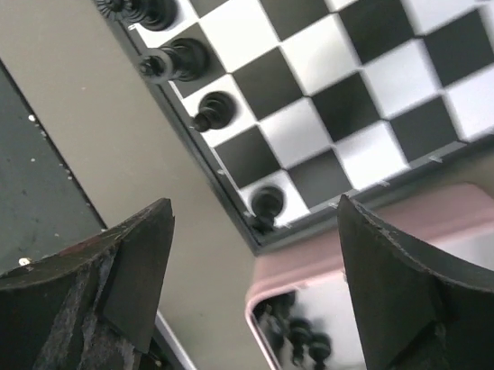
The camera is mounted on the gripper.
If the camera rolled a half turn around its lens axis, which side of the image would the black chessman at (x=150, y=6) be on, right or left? right
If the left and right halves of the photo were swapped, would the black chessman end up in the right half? yes
